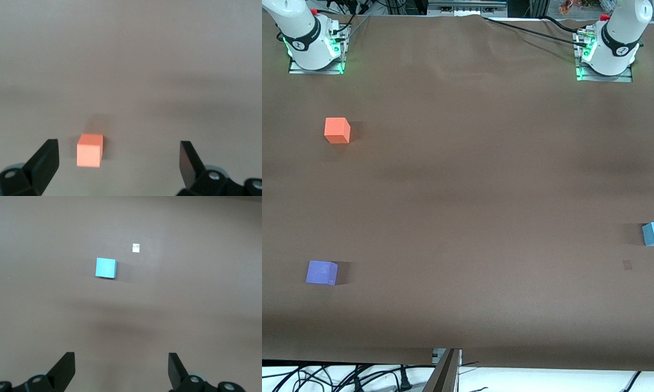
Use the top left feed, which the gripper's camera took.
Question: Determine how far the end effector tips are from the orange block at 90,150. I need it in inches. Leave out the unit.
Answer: 16.6

